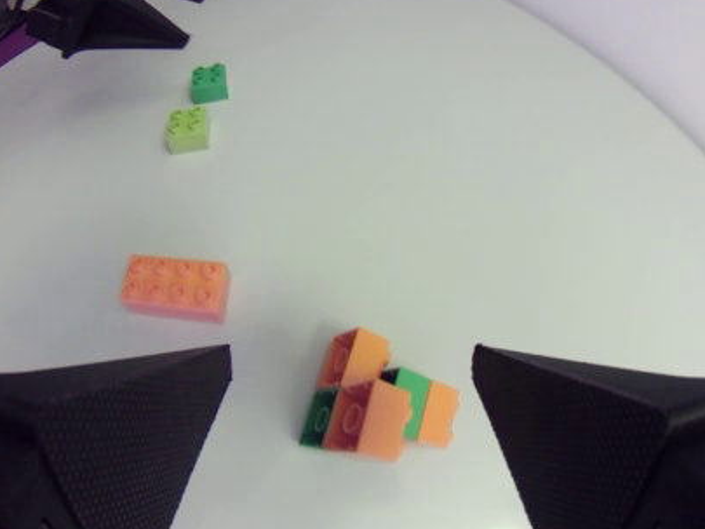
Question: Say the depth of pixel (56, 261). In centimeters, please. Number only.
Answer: 22.8

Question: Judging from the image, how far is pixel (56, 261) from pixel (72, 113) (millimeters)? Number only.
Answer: 177

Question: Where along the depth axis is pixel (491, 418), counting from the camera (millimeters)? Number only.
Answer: 100

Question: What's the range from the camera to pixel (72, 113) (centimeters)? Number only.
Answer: 30.1

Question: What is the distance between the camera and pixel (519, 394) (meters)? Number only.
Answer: 0.086

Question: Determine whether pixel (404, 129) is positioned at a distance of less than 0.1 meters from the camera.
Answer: No.

